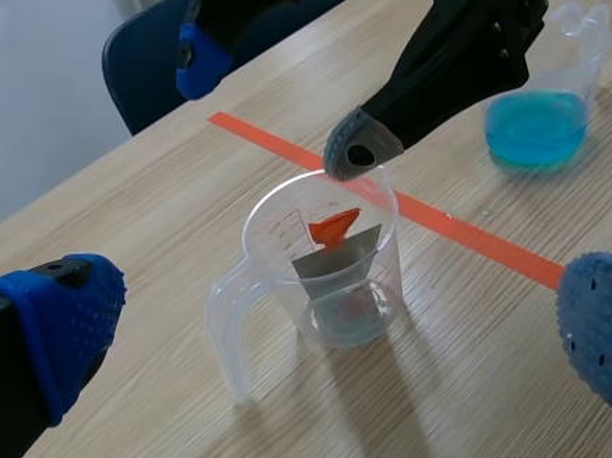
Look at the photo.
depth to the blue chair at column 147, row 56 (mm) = 716
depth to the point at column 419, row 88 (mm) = 187
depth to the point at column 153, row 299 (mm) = 441
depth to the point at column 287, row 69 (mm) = 671
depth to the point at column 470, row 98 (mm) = 201
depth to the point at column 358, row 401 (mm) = 330
